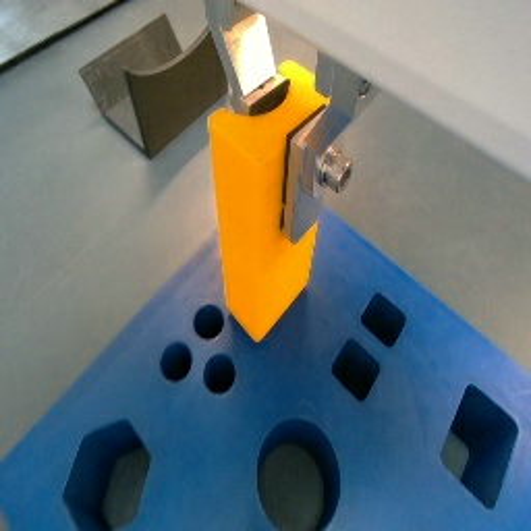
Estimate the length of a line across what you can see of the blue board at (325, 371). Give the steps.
True span ≈ 25.7 cm
Edge pixels: (88, 371), (523, 371)
Span in pixels = 523 − 88 = 435 px
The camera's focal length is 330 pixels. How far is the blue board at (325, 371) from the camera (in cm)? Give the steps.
Depth = focal length × true span ÷ span in pixels = 330 × 25.7 ÷ 435 = 19.5 cm
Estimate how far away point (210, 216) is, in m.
0.306
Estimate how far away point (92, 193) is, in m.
0.318
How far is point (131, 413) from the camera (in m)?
0.180
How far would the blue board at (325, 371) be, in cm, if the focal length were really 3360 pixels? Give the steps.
Depth = focal length × true span ÷ span in pixels = 3360 × 25.7 ÷ 435 = 198.5 cm
